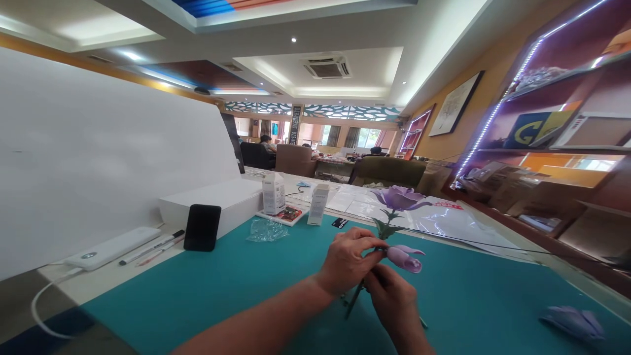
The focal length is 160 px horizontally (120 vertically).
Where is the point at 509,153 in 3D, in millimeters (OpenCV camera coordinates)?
(1574, -266, 1244)

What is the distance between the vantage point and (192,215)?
1.445 feet

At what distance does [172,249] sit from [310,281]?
452 millimetres

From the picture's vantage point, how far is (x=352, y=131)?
24.841ft

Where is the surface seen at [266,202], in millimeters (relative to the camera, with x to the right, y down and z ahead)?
(-202, 133, 648)

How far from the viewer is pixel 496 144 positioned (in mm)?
1253

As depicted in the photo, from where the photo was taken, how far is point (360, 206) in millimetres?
903

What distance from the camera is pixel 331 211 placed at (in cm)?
77.5

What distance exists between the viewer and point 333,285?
226mm

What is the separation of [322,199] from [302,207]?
0.232 m

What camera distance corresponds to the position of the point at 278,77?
16.288 feet

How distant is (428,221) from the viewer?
892 mm

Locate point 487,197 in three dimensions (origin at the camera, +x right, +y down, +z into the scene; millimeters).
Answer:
(1117, 169, 999)

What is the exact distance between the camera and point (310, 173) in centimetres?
355.4

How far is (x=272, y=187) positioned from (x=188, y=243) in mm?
332

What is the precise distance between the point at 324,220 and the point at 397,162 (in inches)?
63.58
